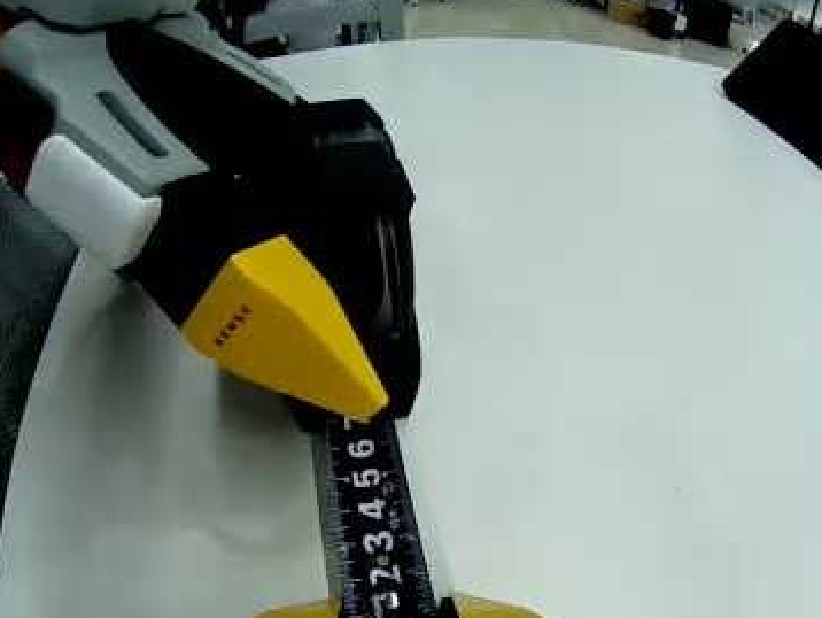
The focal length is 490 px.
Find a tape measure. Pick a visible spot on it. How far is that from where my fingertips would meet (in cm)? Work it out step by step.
Where the fingertips would meet: pixel (396, 593), depth ≈ 12.5 cm
Tape measure: pixel (370, 524), depth ≈ 12.4 cm
Forward = object depth − fingertip depth = 12.4 − 12.5 = -0.1 cm
Right of the fingertips ≈ -0.7 cm
Down from the fingertips ≈ -2.1 cm
Distance = √(forward² + right² + down²) = √((-0.1)² + (-0.7)² + (-2.1)²) = 2.2 cm
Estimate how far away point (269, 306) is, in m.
0.104
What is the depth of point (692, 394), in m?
0.159
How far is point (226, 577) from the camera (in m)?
0.130
